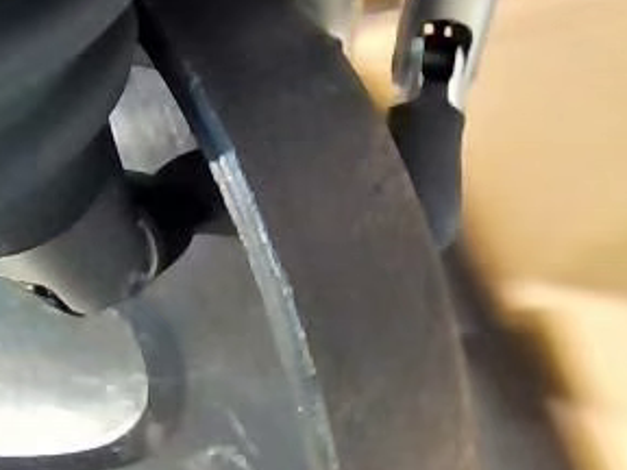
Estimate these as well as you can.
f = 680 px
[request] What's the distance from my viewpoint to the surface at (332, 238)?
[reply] 9.1 centimeters or so.
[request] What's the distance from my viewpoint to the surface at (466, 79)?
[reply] 13.2 centimeters or so.
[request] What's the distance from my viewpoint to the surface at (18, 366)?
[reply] 17.8 centimeters or so.
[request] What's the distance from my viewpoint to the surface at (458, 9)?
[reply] 12.2 centimeters or so.
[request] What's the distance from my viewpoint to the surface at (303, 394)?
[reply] 8.6 centimeters or so.
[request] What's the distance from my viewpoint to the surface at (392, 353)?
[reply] 9.9 centimeters or so.
